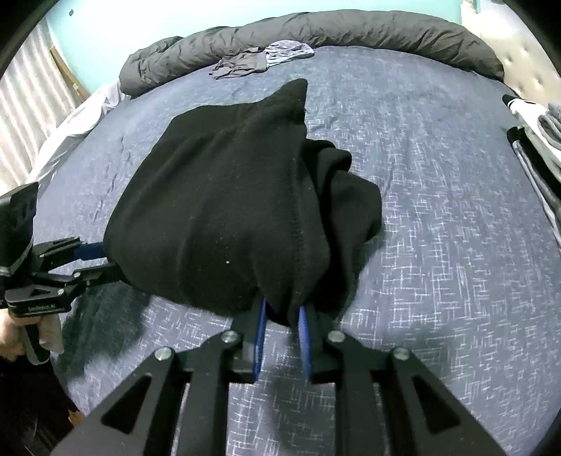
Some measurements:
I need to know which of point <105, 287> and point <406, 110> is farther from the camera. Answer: point <406, 110>
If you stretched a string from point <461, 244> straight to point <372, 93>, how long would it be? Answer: 325 mm
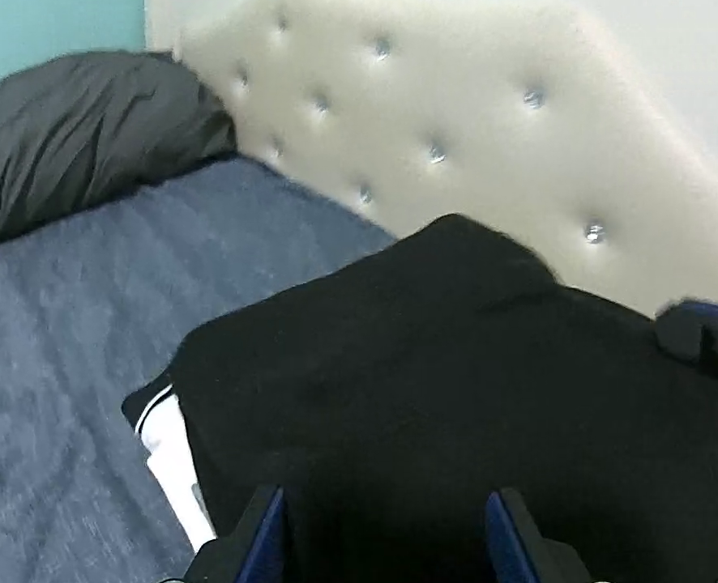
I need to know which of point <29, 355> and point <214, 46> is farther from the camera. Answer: point <214, 46>
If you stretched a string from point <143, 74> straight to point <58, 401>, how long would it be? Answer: 538 mm
